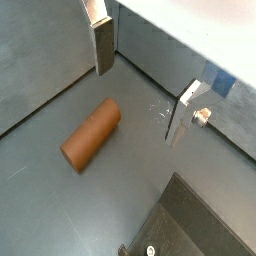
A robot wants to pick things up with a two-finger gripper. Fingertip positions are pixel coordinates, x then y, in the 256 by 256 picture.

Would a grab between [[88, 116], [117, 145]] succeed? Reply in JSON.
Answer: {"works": true}

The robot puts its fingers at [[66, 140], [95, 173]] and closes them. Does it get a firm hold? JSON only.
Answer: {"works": true}

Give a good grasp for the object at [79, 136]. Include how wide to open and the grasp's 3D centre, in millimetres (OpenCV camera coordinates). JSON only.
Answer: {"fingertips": [[72, 128], [97, 178]], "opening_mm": 88, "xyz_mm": [-67, 27, 256]}

